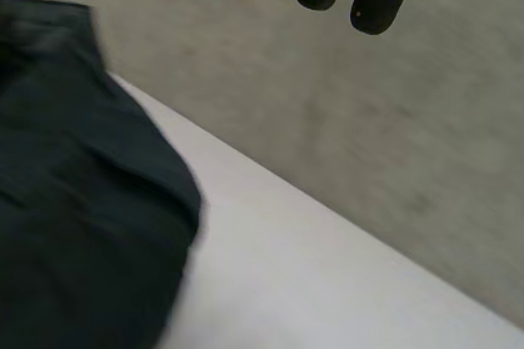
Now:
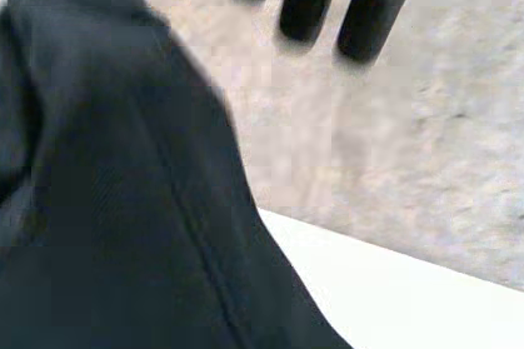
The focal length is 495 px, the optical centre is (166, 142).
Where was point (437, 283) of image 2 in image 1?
[344, 233]
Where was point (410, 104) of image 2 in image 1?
[372, 95]
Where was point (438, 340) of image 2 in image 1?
[322, 266]
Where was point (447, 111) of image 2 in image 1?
[397, 107]
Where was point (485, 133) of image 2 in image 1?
[418, 131]
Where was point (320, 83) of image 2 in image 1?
[307, 58]
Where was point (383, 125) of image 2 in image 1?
[346, 106]
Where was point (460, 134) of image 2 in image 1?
[400, 127]
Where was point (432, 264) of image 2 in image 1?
[349, 221]
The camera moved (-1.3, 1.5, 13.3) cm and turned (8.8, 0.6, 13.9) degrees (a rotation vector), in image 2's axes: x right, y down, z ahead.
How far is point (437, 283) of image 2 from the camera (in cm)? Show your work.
In image 1: (344, 233)
Lens distortion: small
With the camera's turn undone = (344, 233) rotated by (-8.8, -0.6, -13.9) degrees = (371, 266)
Parallax in x = 371 - 437 = -66 px
Pixels from centre = 371 - 166 = 205 px
Depth = (focal length * move right - pixels from centre * move ahead) / parallax = (495 * (-1.3) - 205 * 13.3) / (-66) = (-643.5 - 2726.5) / (-66) = -3370 / (-66) = 51.1 cm
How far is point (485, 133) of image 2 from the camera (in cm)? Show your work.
In image 1: (418, 131)
Lens distortion: small
With the camera's turn undone = (418, 131) rotated by (-8.8, -0.6, -13.9) degrees = (410, 147)
Parallax in x = 410 - 485 = -75 px
Pixels from centre = 410 - 166 = 244 px
Depth = (focal length * move right - pixels from centre * move ahead) / parallax = (495 * (-1.3) - 244 * 13.3) / (-75) = (-643.5 - 3245.2) / (-75) = -3888.7 / (-75) = 51.8 cm
